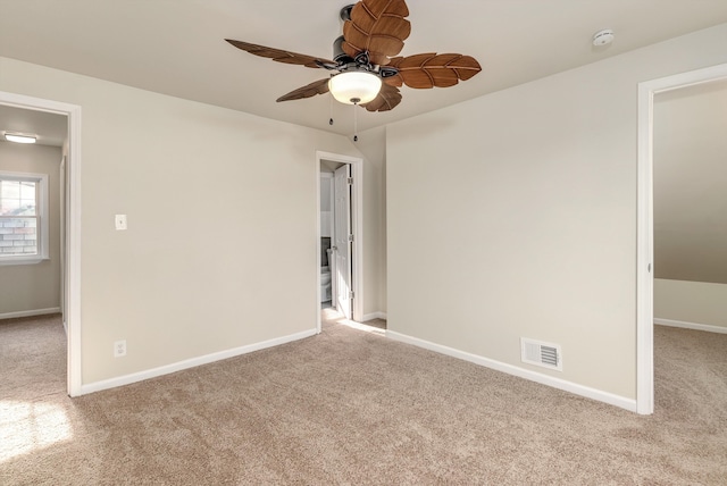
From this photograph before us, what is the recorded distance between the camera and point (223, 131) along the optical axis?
3.23m

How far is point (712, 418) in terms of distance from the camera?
7.16ft

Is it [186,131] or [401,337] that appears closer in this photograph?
[186,131]

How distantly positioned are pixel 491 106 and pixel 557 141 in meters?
0.64

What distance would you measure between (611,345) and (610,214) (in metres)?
0.90

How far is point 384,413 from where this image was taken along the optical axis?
228 centimetres

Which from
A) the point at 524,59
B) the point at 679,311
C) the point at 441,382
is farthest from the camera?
the point at 679,311

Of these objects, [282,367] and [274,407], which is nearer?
[274,407]

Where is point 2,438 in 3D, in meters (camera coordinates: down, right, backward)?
(1.14, -2.10, -2.02)

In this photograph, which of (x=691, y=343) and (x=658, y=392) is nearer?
(x=658, y=392)

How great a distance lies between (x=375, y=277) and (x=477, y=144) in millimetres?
2267

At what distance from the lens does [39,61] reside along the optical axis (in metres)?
2.31

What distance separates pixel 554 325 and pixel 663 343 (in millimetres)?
1983

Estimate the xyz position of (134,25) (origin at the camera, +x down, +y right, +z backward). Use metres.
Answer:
(-1.18, -1.24, -1.88)

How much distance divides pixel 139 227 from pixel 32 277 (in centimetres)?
343

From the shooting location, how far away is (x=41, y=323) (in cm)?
444

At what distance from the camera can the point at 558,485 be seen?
1.63 meters

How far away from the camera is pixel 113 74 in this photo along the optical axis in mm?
2488

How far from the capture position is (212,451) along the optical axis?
191cm

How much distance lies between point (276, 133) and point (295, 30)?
1758mm

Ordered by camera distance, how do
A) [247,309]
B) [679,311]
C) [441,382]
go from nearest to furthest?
[441,382], [247,309], [679,311]

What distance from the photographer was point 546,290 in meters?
2.67

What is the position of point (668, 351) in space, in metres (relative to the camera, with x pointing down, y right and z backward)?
(1.06, 2.97, -3.38)
